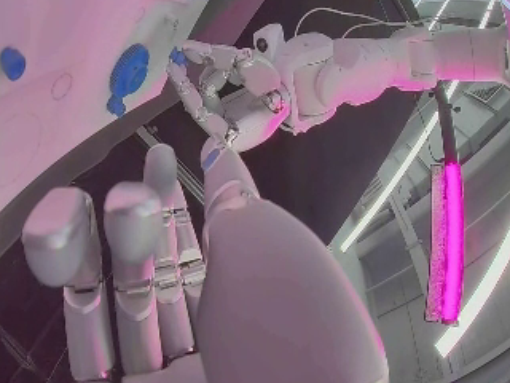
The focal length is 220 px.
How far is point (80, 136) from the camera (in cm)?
23.1
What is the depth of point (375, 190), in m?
2.605
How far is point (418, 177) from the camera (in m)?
2.744
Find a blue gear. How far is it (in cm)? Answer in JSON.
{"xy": [129, 71], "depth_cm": 22.0}
